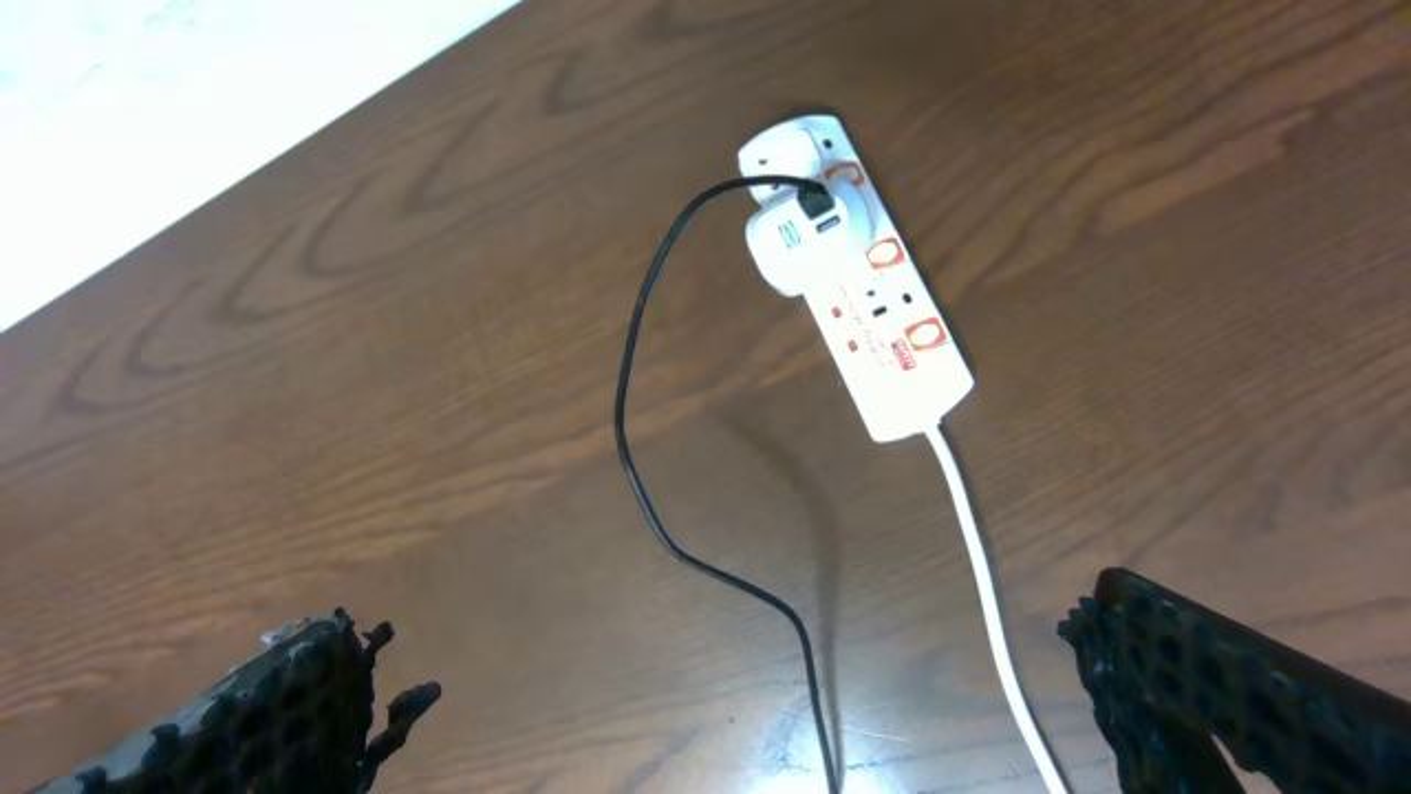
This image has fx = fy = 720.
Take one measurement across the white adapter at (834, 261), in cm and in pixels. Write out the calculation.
Actual size: about 20.8 cm
Endpoints: (765, 131), (924, 431)
Apparent size = sqrt((924 - 765)^2 + (431 - 131)^2) = 340 px
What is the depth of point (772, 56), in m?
0.483
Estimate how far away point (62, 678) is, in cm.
60.2
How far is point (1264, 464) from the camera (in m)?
0.376
